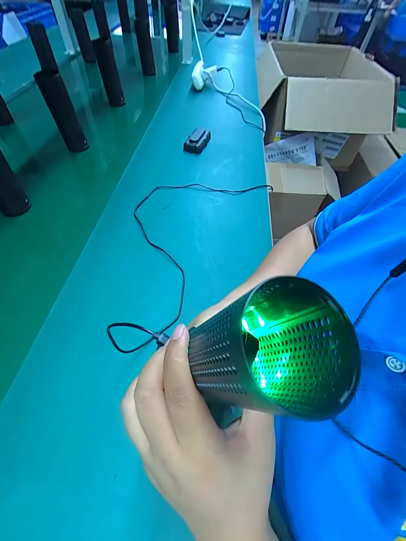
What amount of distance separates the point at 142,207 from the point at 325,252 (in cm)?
38.1

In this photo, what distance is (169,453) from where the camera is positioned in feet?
0.46

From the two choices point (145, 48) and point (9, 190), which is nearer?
point (9, 190)

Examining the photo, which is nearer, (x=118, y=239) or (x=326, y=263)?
(x=326, y=263)

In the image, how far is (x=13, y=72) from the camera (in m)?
0.89

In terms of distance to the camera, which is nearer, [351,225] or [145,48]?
[351,225]

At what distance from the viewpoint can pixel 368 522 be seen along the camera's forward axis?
14.1 cm

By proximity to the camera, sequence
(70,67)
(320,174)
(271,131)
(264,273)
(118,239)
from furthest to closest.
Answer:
(70,67)
(271,131)
(320,174)
(118,239)
(264,273)

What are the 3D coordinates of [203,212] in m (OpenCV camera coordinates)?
(0.001, -0.121, 0.521)

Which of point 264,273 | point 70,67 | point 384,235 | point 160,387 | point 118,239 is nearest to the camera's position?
point 160,387

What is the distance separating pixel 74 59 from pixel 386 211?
1.50 meters

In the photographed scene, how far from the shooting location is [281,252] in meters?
0.37

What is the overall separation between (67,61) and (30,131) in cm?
65.7

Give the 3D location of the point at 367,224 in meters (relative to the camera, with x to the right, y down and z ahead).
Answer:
(0.150, -0.042, 0.225)

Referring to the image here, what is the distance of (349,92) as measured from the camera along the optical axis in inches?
34.70

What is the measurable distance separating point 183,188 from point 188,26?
94.7 cm

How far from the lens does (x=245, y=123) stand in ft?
2.55

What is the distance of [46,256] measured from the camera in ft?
1.86

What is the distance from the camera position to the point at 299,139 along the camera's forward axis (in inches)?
37.76

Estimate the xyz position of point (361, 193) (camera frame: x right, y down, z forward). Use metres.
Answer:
(0.183, -0.089, 0.284)

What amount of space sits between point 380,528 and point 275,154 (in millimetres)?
1075

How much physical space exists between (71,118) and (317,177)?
83.5 cm

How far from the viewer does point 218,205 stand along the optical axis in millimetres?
530
